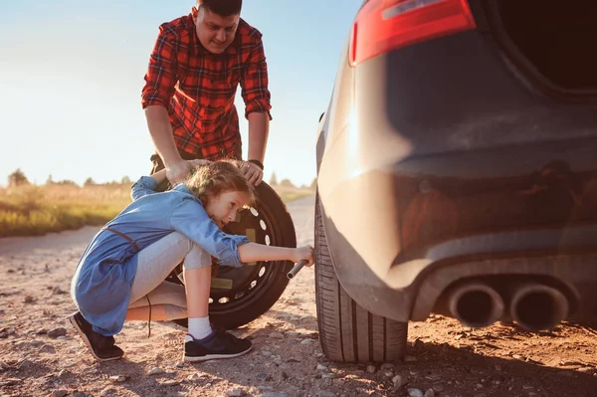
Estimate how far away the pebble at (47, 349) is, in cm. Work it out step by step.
Edges: (38, 349), (55, 350)
Real size ~ 8.6 cm
Size in the image = sqrt((55 - 38)**2 + (350 - 349)**2) = 17 px
Focal length ~ 480 px
Distance = focal length * real size / size in the image = 480 * 8.6 / 17 = 242.8 cm
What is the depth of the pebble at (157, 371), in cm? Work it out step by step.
Edges: (148, 373), (165, 371)
Real size ~ 7.7 cm
Size in the image = sqrt((165 - 148)**2 + (373 - 371)**2) = 17 px
Distance = focal length * real size / size in the image = 480 * 7.7 / 17 = 217.4 cm
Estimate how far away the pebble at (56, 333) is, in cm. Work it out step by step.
Edges: (47, 336), (66, 330)
Real size ~ 11.2 cm
Size in the image = sqrt((66 - 47)**2 + (336 - 330)**2) = 20 px
Distance = focal length * real size / size in the image = 480 * 11.2 / 20 = 268.8 cm
